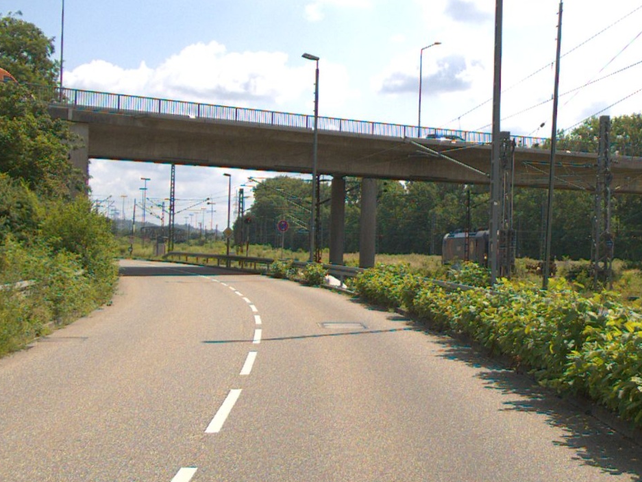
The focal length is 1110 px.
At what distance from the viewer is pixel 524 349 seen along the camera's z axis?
13115 millimetres

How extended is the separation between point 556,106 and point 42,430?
1447 inches

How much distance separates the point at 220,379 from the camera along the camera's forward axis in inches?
519

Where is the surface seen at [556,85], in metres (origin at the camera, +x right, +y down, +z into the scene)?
(9.44, -5.95, 43.80)

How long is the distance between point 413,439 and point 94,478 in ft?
8.73

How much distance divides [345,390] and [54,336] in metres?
9.20

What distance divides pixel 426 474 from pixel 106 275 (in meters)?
26.1

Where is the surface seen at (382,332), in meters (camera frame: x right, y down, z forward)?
(1.14, 1.62, 20.48)

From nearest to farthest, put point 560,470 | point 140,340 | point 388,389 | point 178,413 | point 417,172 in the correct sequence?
point 560,470, point 178,413, point 388,389, point 140,340, point 417,172

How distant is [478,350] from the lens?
1699cm

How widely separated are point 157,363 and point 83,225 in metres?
19.0

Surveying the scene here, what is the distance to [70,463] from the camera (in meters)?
8.05

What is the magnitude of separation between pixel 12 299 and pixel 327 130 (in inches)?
2055

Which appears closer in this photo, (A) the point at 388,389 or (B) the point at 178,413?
(B) the point at 178,413

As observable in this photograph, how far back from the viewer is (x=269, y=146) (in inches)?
2637

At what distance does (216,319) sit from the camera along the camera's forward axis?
2440 centimetres

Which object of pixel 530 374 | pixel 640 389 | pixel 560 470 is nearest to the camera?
pixel 560 470

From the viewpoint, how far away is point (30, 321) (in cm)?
1866

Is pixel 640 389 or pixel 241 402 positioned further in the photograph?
pixel 241 402

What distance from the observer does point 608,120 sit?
193ft

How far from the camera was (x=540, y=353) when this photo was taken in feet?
40.5

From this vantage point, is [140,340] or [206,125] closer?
[140,340]

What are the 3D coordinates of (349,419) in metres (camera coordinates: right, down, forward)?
(0.26, 1.55, 10.08)
